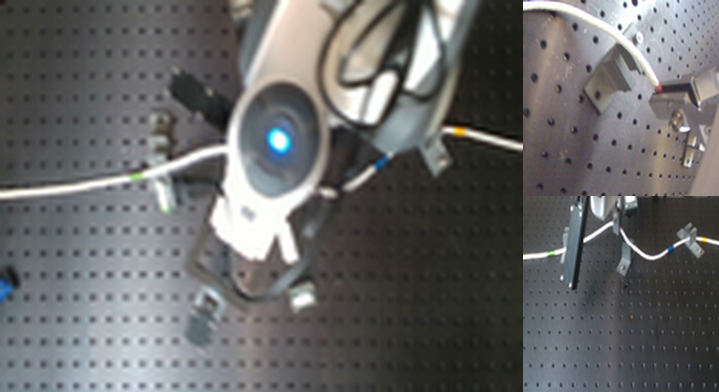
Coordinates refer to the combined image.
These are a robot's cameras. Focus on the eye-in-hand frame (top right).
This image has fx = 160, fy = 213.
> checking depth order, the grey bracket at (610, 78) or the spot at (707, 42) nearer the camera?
the grey bracket at (610, 78)
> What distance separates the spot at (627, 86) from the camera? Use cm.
16.2 centimeters
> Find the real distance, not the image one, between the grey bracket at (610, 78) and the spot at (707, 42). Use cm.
27.3 centimeters
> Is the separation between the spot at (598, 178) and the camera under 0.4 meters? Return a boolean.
true
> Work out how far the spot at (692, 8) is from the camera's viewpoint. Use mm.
287 millimeters
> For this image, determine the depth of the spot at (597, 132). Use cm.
17.3 centimeters
